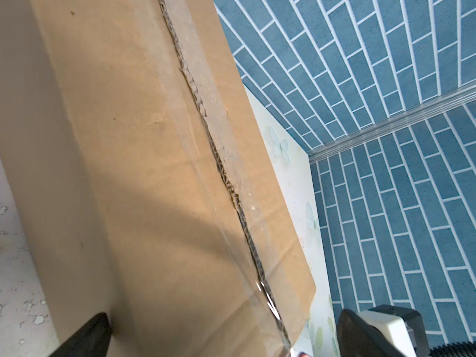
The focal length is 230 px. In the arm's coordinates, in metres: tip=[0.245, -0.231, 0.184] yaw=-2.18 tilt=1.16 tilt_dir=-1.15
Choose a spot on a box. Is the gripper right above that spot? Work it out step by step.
Box: pixel (113, 157)
Going straight down, the gripper lands at: (216, 321)
Offset right in the image ≈ -0.050 m
Offset up in the image ≈ 0.054 m
Image right, in the arm's axes = (cos(yaw), sin(yaw)) = (cos(-2.18), sin(-2.18)) = (-0.572, -0.820)
Image up, in the arm's axes = (-sin(yaw), cos(yaw)) = (0.820, -0.572)
Move = offset right × image right + offset up × image up = -0.050 × (-0.572, -0.820) + 0.054 × (0.820, -0.572) = (0.073, 0.010) m
Goal = tip + move = (0.245, -0.231) + (0.073, 0.010) = (0.318, -0.221) m
Length of the move = √(0.073² + 0.010²) = 0.074 m
Lined up (within 0.02 m)? 0.074 ≥ 0.02, so no
